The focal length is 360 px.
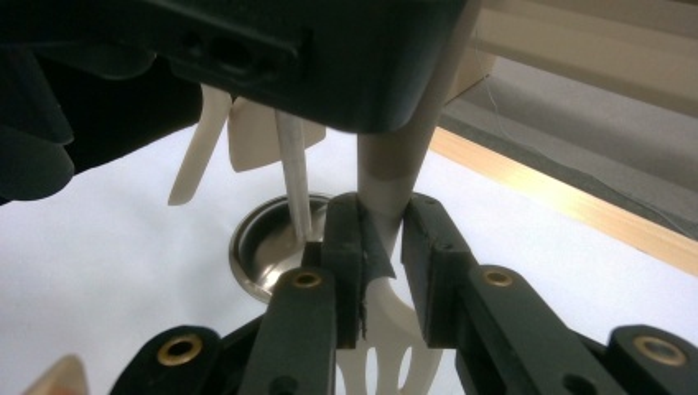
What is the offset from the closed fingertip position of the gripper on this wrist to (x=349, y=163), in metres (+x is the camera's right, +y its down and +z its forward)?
(-0.007, -0.050, 0.347)

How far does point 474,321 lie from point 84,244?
1.318 feet

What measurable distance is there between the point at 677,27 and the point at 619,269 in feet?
4.079

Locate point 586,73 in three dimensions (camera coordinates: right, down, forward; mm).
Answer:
(908, -474, 1351)

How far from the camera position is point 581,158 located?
157.8 cm

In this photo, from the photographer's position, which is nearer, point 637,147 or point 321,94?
point 321,94

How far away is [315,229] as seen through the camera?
365 millimetres

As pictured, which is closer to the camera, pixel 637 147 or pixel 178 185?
pixel 178 185

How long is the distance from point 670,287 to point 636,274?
2.9 cm

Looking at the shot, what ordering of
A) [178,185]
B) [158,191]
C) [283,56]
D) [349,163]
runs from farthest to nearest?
[349,163] > [158,191] > [178,185] > [283,56]

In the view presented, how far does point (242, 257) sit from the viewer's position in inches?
13.37

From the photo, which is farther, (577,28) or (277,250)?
(577,28)

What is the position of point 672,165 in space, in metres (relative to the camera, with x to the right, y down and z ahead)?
(1.427, -0.142, 1.564)

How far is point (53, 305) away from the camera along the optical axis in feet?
0.995

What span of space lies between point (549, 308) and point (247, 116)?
10.00 inches

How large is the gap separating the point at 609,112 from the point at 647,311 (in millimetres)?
1981

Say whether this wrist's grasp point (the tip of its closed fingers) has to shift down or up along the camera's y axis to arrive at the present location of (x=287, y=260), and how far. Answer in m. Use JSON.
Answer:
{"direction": "down", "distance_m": 0.054}

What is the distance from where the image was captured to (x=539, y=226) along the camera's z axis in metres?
0.392

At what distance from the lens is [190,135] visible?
1.589 ft

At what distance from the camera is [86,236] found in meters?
0.358

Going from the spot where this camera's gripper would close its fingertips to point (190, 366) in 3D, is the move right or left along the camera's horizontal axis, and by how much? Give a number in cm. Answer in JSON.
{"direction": "left", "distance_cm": 3.3}

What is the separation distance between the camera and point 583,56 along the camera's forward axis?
4.351ft

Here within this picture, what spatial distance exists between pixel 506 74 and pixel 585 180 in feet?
3.090

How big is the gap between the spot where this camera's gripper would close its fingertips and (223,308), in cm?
24.7

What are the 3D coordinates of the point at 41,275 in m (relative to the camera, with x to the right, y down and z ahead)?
(-0.279, 0.071, 0.323)

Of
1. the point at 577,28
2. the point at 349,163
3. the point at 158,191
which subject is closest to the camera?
the point at 158,191

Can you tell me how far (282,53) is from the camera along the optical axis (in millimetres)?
48
